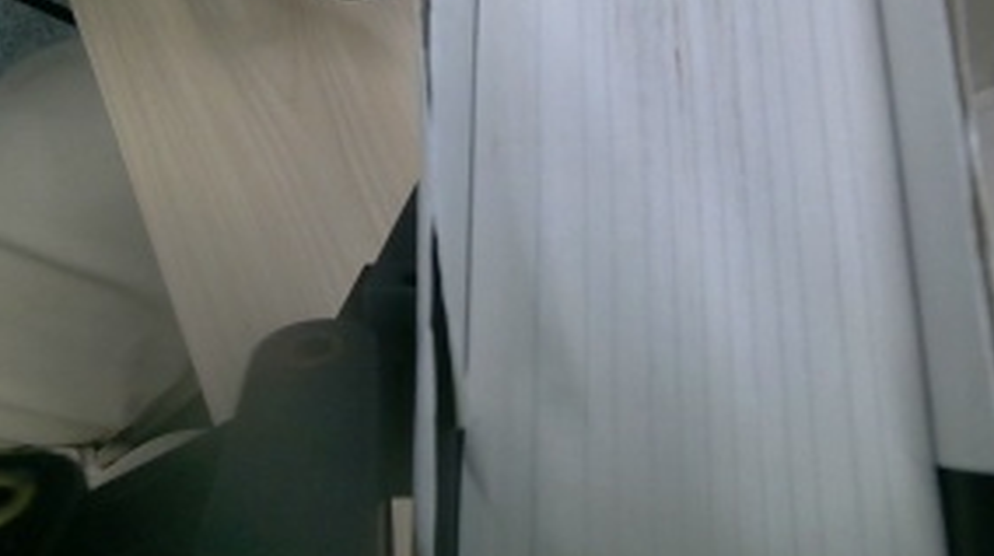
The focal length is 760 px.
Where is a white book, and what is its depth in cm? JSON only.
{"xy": [701, 190], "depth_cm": 7.3}
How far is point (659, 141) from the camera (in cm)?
7.4
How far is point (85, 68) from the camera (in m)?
0.343
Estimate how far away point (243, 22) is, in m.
0.314
